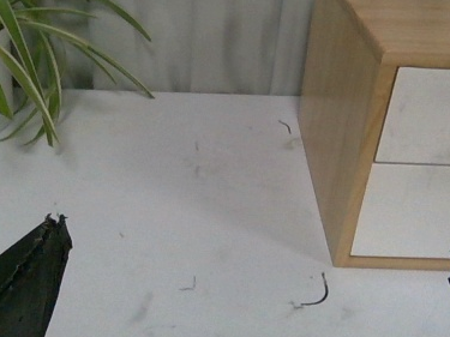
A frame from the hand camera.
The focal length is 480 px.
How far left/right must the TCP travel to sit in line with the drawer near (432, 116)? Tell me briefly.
0.153 metres right or so.
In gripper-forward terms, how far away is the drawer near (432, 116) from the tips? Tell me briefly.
0.223 metres ahead.
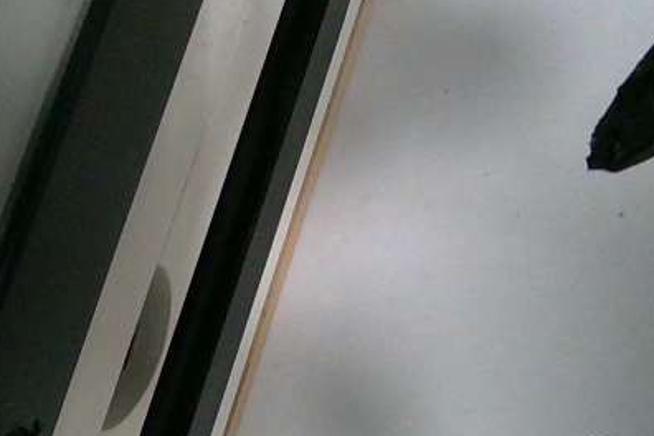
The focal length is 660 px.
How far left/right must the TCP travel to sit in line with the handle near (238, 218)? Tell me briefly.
0.009 metres left or so.
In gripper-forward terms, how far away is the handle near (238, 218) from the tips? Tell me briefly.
0.031 metres ahead.
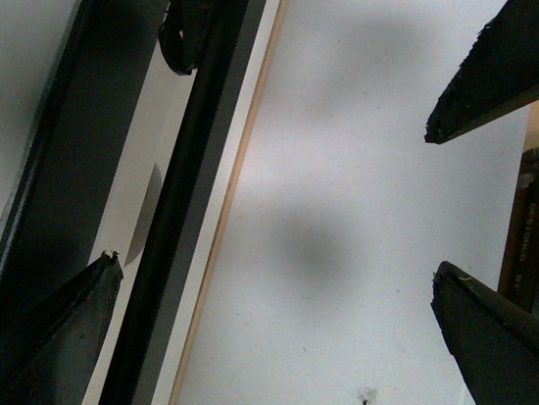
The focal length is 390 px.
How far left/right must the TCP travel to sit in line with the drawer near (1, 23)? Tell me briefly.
0.052 metres left or so.
